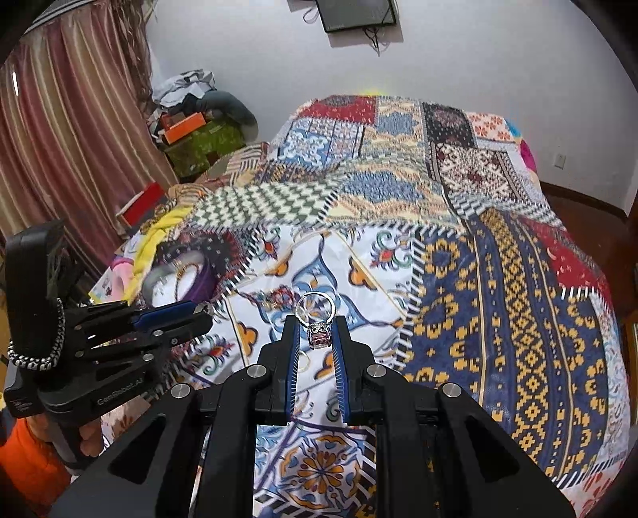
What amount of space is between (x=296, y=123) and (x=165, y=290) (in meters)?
0.594

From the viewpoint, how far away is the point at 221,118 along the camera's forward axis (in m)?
1.402

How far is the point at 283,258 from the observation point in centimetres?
27.8

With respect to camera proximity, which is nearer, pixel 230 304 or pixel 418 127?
pixel 230 304

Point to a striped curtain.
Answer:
(60,140)

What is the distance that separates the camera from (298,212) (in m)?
0.310

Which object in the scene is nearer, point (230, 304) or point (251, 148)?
point (230, 304)

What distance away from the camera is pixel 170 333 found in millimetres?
148

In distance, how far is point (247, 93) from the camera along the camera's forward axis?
1.389m

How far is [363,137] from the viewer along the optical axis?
1.933 feet

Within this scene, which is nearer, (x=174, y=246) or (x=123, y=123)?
(x=174, y=246)

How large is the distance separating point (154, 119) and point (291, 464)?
216.9 cm

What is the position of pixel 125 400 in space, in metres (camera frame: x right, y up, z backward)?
(-0.099, -0.073, -0.088)

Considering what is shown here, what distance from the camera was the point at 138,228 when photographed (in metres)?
0.998

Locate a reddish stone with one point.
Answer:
(318, 338)

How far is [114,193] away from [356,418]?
1.971 metres

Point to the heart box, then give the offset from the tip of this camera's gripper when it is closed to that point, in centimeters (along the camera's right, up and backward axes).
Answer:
(188, 279), offset (-15.1, 1.7, -14.5)

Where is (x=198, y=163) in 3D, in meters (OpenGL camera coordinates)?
(-0.764, 0.681, -1.461)

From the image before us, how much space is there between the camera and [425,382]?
13.1 cm
